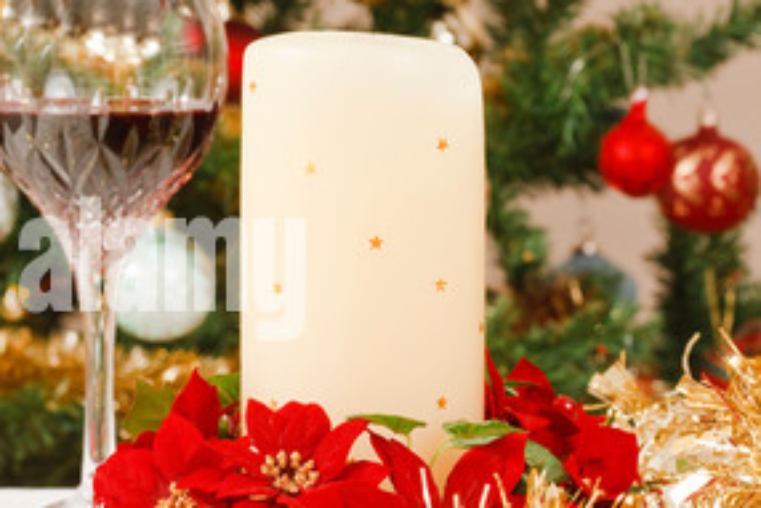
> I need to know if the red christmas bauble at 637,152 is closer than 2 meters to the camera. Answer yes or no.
Yes
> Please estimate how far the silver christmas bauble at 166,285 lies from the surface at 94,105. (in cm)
Approx. 57.6 centimeters
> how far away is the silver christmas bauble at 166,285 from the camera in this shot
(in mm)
Approx. 1511 millimeters
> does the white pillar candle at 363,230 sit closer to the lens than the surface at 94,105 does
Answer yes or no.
Yes
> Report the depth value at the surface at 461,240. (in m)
Approx. 0.792 meters
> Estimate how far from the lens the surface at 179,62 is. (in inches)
Approx. 36.9 inches
